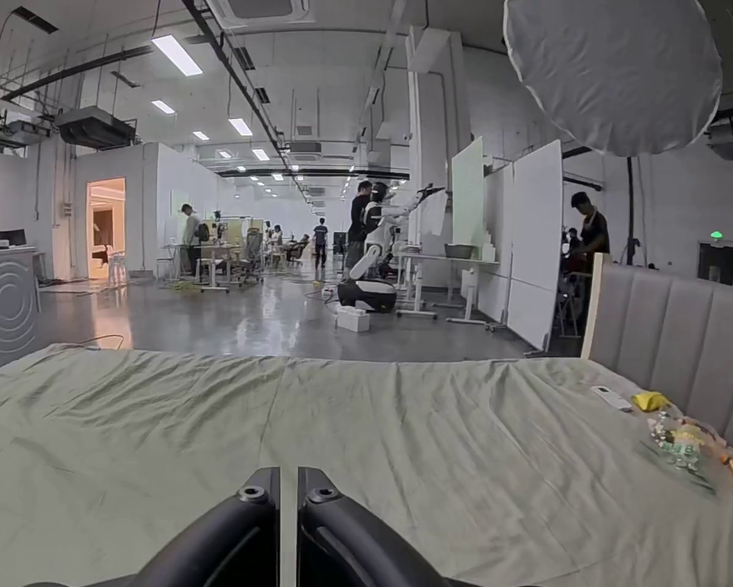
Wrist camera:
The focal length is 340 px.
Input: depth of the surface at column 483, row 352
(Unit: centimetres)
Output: about 286.8 centimetres
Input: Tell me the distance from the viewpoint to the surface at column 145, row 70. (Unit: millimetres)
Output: about 4975 millimetres
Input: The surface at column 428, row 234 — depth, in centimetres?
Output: about 571.0 centimetres
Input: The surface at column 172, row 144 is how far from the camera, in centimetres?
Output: about 663.6 centimetres
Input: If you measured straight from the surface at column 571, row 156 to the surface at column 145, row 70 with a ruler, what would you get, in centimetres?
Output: about 1005.2 centimetres
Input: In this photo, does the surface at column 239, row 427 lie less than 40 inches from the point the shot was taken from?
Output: yes
